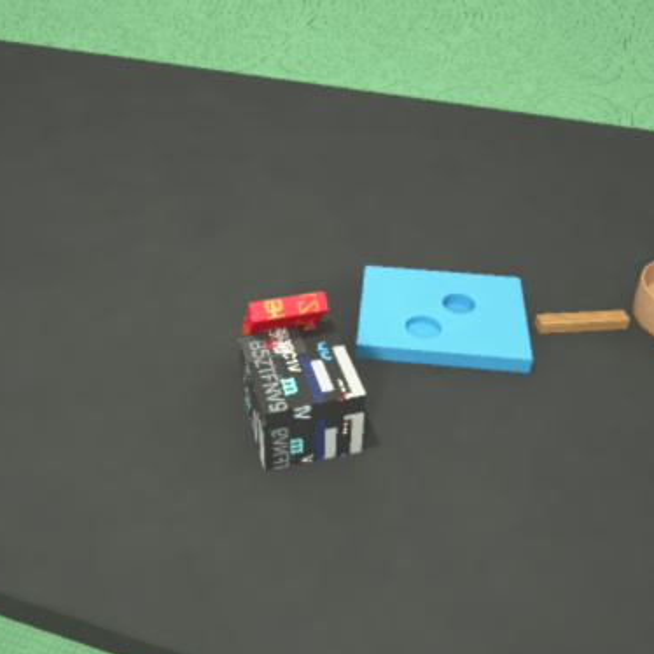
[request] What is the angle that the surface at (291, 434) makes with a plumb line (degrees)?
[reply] ~0 degrees
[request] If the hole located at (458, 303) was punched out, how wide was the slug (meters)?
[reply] ~0.022m
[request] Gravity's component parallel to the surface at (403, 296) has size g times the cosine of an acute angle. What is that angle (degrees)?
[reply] ~90 degrees
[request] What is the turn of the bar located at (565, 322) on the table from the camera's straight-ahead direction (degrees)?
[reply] ~83 degrees
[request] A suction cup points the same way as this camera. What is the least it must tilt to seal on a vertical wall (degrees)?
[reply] ~40 degrees
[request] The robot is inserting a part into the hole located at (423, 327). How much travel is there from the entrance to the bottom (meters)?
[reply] ~0.006m
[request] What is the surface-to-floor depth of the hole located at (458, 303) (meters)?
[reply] ~0.009m
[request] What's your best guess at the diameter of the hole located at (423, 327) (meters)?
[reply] ~0.023m
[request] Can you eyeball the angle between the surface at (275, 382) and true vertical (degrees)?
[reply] ~90 degrees
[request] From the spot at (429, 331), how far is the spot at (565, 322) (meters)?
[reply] ~0.091m
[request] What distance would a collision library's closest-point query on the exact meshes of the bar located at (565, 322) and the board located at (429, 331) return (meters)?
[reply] ~0.009m
